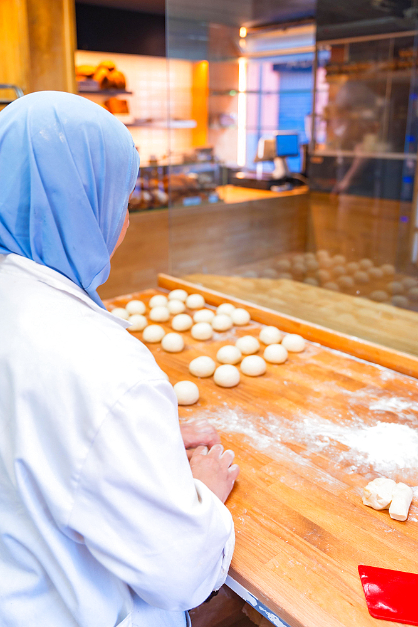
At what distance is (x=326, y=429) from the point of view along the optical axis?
1289mm

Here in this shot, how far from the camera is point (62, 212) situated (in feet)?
2.57

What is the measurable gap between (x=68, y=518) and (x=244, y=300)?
167cm

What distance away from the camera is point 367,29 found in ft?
7.54

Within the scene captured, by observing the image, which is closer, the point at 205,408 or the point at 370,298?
the point at 205,408

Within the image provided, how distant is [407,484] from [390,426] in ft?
0.77

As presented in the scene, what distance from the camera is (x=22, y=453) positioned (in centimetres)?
66

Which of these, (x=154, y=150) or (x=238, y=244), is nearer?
(x=238, y=244)

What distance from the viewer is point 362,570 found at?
34.0 inches

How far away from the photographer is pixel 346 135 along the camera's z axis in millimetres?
2584

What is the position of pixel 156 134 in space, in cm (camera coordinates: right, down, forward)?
(-45, -155, 437)

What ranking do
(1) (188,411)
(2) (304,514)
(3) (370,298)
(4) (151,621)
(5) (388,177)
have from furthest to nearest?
1. (5) (388,177)
2. (3) (370,298)
3. (1) (188,411)
4. (2) (304,514)
5. (4) (151,621)

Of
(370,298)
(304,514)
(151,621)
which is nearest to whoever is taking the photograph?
(151,621)

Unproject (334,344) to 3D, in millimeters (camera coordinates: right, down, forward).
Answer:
(442, 110, 1776)

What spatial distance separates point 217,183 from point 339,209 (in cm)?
71

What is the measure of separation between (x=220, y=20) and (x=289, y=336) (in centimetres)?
165

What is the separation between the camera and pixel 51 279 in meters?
0.79

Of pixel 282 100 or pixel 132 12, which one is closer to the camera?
pixel 282 100

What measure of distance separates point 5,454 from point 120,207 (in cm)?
44

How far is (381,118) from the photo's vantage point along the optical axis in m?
2.41

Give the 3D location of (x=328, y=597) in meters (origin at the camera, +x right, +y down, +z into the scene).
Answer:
(0.19, 0.46, 0.81)

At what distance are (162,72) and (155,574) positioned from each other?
503 centimetres

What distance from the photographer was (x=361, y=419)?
1.34 meters
